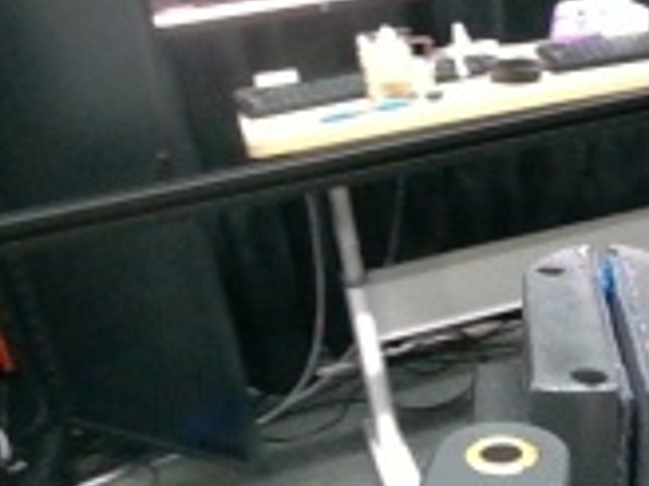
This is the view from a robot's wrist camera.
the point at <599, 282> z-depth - 11cm.
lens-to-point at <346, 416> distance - 186cm.
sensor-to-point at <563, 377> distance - 8cm.
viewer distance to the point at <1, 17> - 157cm.
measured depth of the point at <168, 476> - 180cm.
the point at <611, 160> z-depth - 198cm.
